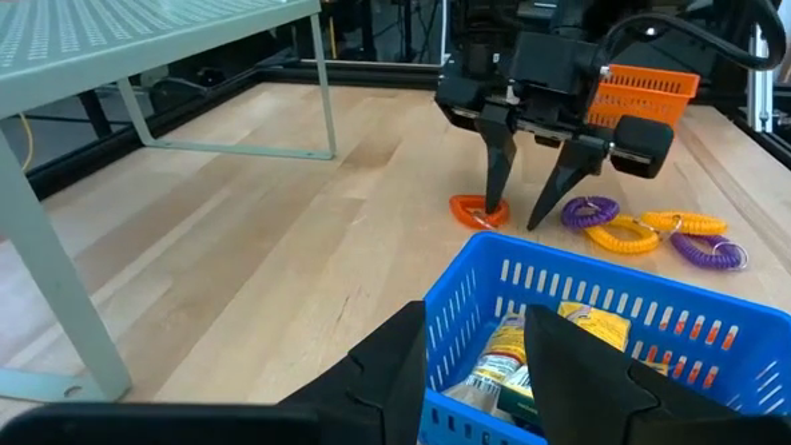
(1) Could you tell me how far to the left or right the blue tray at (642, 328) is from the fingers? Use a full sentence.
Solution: To be in line with the blue tray at (642, 328), the fingertips should slide 10.5 centimetres right.
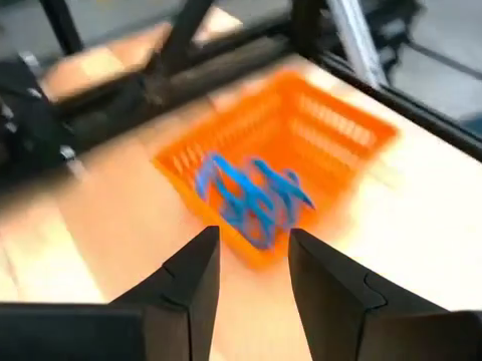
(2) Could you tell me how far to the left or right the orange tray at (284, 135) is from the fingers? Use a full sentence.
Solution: To be in line with the orange tray at (284, 135), the fingertips should slide 4.5 centimetres right.
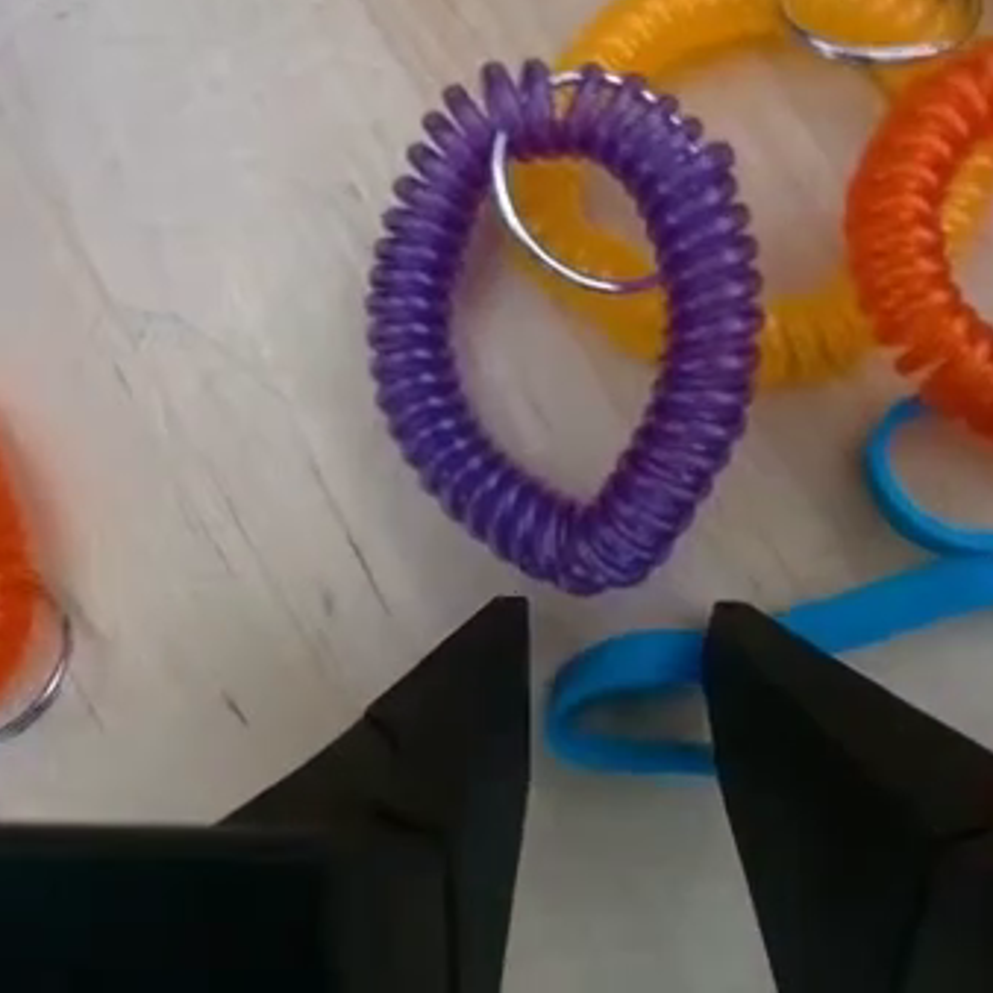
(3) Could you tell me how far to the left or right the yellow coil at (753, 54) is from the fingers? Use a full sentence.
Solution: To be in line with the yellow coil at (753, 54), the fingertips should slide 1.5 centimetres right.
